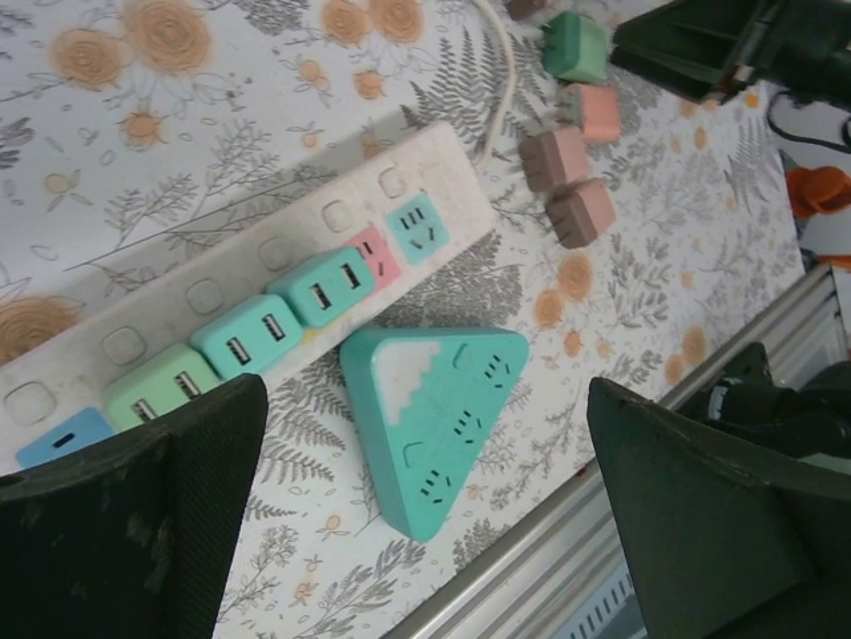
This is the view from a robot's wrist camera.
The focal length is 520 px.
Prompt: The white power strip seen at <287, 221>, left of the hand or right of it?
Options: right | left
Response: left

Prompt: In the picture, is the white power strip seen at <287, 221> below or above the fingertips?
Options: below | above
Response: above

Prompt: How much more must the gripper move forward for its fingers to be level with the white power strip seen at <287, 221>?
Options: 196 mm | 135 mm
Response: 135 mm

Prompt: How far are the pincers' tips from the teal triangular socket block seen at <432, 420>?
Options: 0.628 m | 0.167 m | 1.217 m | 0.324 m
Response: 0.167 m

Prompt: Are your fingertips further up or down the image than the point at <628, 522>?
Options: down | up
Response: up

